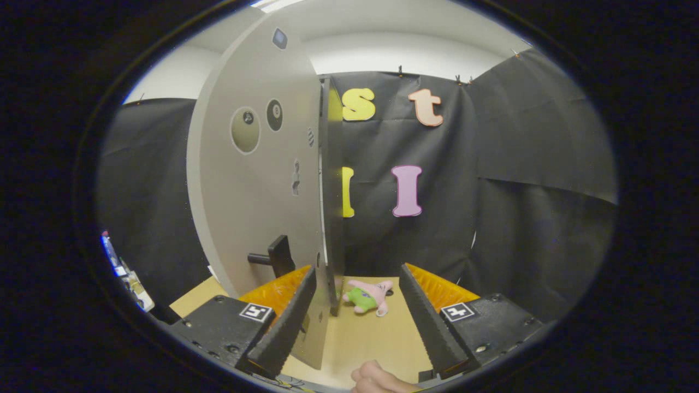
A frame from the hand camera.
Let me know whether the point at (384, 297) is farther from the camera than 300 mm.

Yes

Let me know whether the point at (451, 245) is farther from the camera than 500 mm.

Yes

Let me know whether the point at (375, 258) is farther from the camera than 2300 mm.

No

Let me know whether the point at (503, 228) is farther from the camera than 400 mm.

Yes

